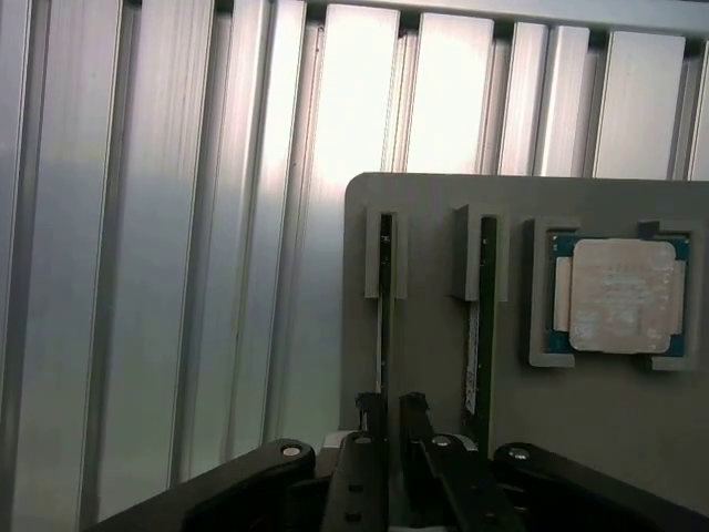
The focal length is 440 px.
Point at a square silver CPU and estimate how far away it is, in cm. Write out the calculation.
Position in the image: (620, 295)
Edges: (623, 353), (629, 239)
Size in the image = √((629 - 623)² + (353 - 239)²) = 114 px
True size ≈ 4.3 cm
Depth = focal length × true size / size in the image = 440 × 4.3 / 114 = 16.6 cm
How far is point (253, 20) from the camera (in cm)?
18.4
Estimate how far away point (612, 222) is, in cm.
17.4
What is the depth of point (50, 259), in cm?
18.7
